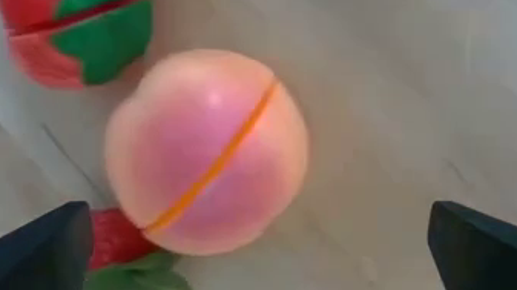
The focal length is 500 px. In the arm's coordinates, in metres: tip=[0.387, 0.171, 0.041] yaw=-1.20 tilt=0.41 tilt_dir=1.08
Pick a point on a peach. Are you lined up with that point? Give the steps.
Peach: at (206, 152)
Going straight down, the gripper lands at: (286, 208)
Gap right in the picture ≈ -0.016 m
Gap up in the picture ≈ 0.015 m
Picture right, in the arm's axes = (cos(yaw), sin(yaw)) = (cos(-1.20), sin(-1.20)) = (0.362, -0.932)
Picture up, in the arm's axes = (-sin(yaw), cos(yaw)) = (0.932, 0.362)
Move = gap right × picture right + gap up × picture up = -0.016 × (0.362, -0.932) + 0.015 × (0.932, 0.362) = (0.008, 0.020) m
Goal = tip + move = (0.387, 0.171) + (0.008, 0.020) = (0.395, 0.191) m
Distance to move = √(0.008² + 0.020²) = 0.022 m
Lined up (within 0.02 m)? 0.022 ≥ 0.02, so no
